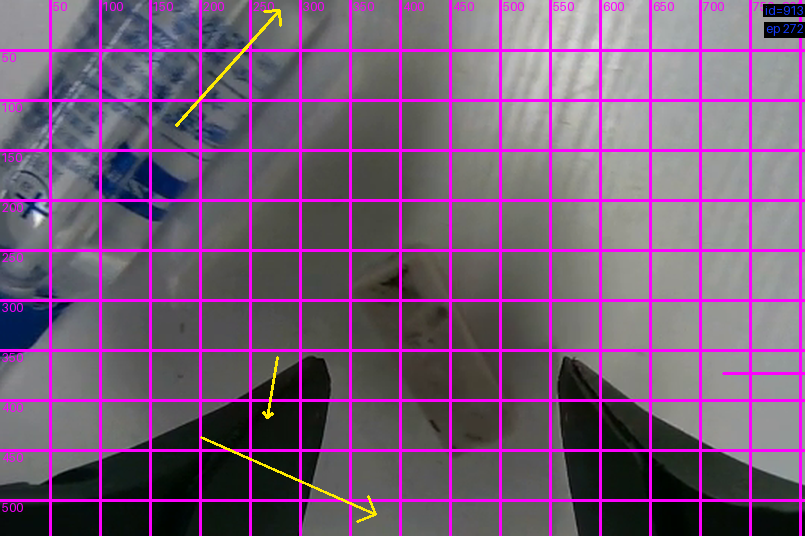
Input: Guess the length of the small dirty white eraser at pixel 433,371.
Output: The maximum extent of the small dirty white eraser at pixel 433,371 is roughly 5.4 cm.
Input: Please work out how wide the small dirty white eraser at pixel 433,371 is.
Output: The small dirty white eraser at pixel 433,371 is approximately 2.0 cm in width.
